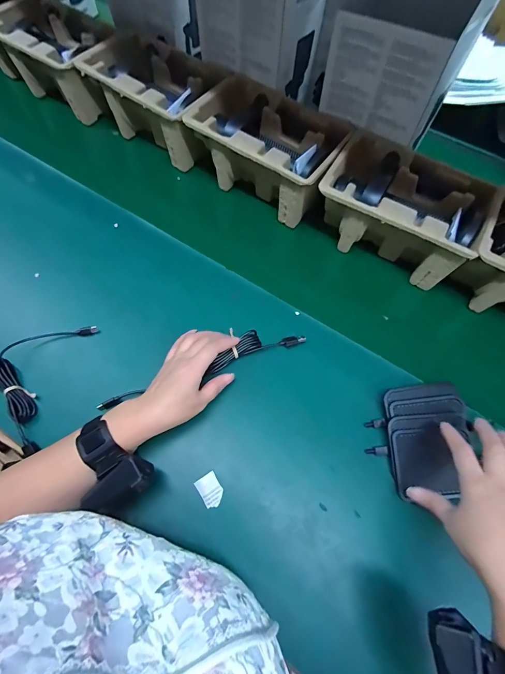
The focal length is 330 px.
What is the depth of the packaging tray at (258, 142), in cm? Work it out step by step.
Endpoints: (182, 117), (318, 192)
Real size ~ 25.3 cm
Size in pixels = sqrt((318 - 182)**2 + (192 - 117)**2) = 155 px
Depth = focal length * real size / size in pixels = 330 * 25.3 / 155 = 53.9 cm
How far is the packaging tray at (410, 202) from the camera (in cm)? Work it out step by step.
Endpoints: (318, 184), (476, 253)
Real size ~ 25.7 cm
Size in pixels = sqrt((476 - 318)**2 + (253 - 184)**2) = 172 px
Depth = focal length * real size / size in pixels = 330 * 25.7 / 172 = 49.3 cm
